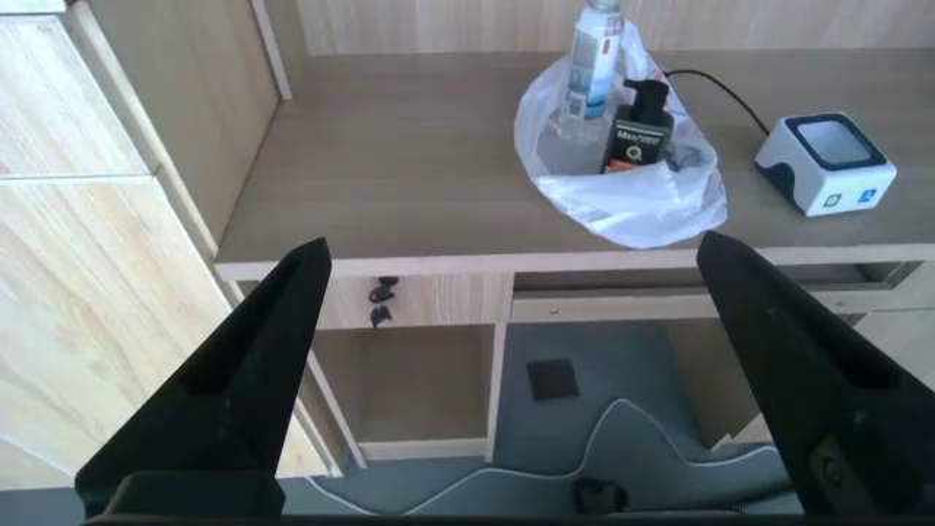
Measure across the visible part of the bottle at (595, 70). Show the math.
Real size ~ 5.2 cm
Endpoints: (569, 66), (614, 74)
Apparent size = sqrt((614 - 569)**2 + (74 - 66)**2) = 46 px
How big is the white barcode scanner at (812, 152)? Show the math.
Real size ~ 14.0 cm
Endpoints: (780, 120), (868, 208)
Apparent size = sqrt((868 - 780)**2 + (208 - 120)**2) = 124 px
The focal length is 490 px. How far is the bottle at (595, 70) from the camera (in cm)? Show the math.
Distance from the camera = focal length * real size / apparent size = 490 * 5.2 / 46 = 55.4 cm
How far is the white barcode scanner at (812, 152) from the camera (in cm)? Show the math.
Distance from the camera = focal length * real size / apparent size = 490 * 14.0 / 124 = 55.3 cm
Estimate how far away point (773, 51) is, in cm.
79.7
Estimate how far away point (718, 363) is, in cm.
99.8
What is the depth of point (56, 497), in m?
0.93
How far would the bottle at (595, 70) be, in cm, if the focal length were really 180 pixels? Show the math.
Distance from the camera = focal length * real size / apparent size = 180 * 5.2 / 46 = 20.3 cm
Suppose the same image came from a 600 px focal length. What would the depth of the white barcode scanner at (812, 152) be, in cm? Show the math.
Distance from the camera = focal length * real size / apparent size = 600 * 14.0 / 124 = 67.7 cm
